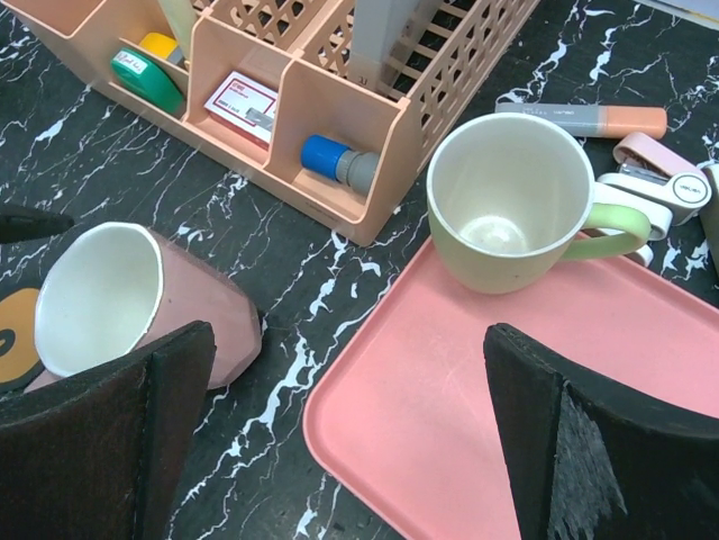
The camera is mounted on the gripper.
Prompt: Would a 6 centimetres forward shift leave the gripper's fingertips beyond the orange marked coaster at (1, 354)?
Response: Nope.

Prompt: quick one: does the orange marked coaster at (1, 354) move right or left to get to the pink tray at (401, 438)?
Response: Right.

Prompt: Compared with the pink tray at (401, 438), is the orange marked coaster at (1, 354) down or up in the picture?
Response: Up.

